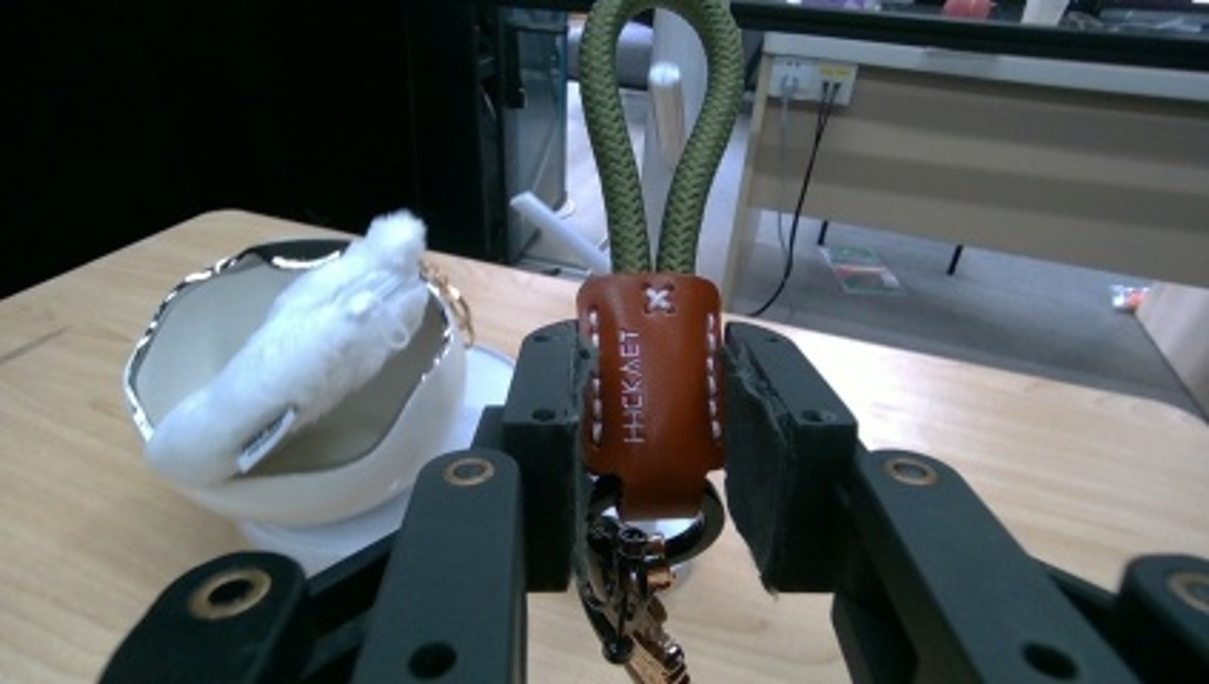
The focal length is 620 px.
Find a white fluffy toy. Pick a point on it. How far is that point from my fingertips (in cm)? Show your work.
Where the fingertips would meet: at (652, 377), depth ≈ 11.2 cm
White fluffy toy: at (346, 314), depth ≈ 21.6 cm
Forward = object depth - fingertip depth = 21.6 - 11.2 = 10.4 cm
Right of the fingertips ≈ -9.8 cm
Down from the fingertips ≈ -1.6 cm
Distance = √(forward² + right² + down²) = √(10.4² + (-9.8)² + (-1.6)²) = 14.4 cm
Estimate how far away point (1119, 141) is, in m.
1.298
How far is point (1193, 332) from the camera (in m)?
1.590
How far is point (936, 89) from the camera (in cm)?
133.0
